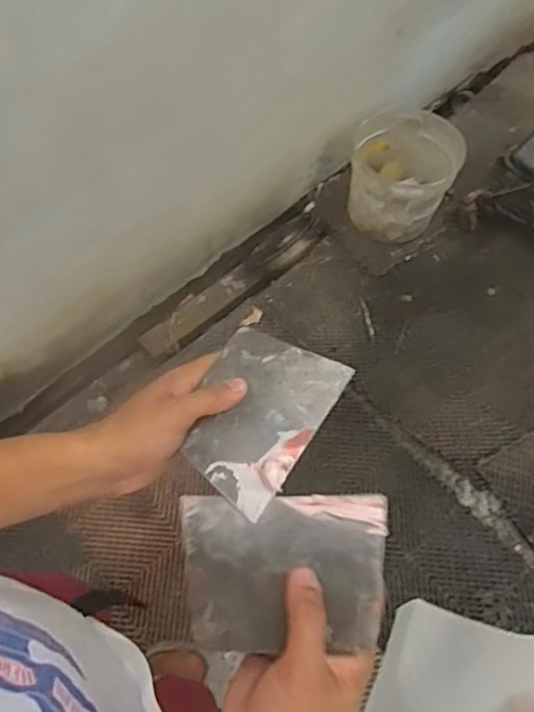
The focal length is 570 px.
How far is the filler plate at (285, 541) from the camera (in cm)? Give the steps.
Opposite edges: (184, 575), (383, 575)
True span ~ 13.5 cm
Apparent span = 383 - 184 = 199 px
Depth = focal length * true span / apparent span = 570 * 13.5 / 199 = 38.7 cm
